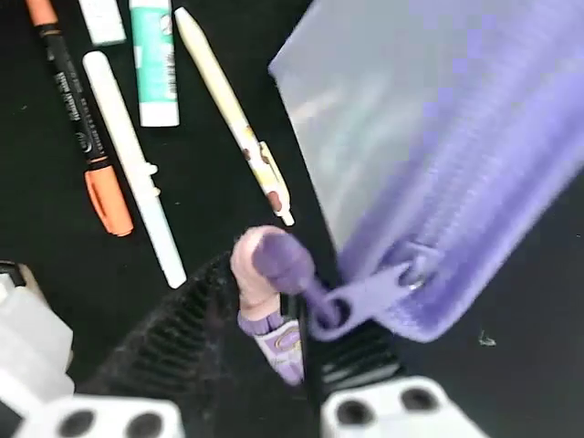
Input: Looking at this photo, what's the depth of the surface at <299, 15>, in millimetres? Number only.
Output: 250
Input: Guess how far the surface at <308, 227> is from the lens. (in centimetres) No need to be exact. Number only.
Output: 28
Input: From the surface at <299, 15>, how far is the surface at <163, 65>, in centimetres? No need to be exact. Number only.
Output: 9
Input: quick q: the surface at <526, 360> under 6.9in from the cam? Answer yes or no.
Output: no
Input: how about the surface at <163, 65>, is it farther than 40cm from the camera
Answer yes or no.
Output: no
